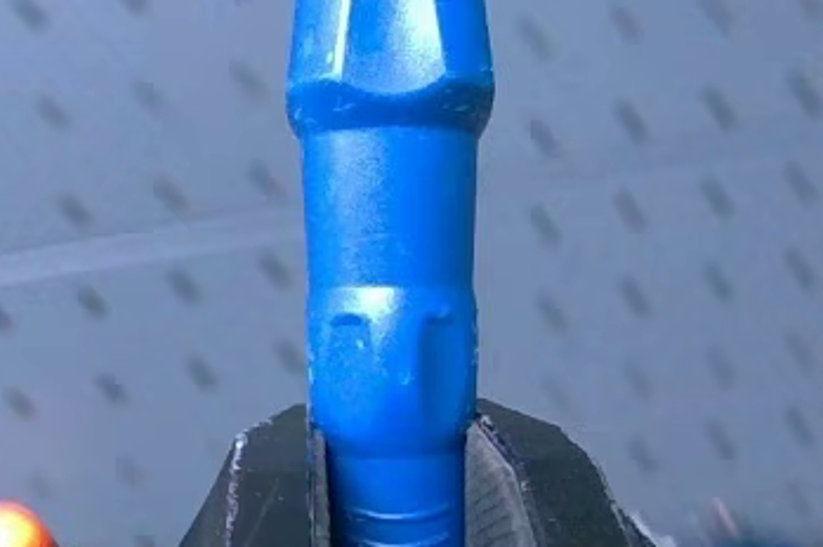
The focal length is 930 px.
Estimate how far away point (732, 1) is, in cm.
24.6
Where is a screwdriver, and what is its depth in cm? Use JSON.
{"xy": [390, 62], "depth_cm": 9.0}
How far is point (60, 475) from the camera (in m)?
0.272
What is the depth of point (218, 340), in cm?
26.2
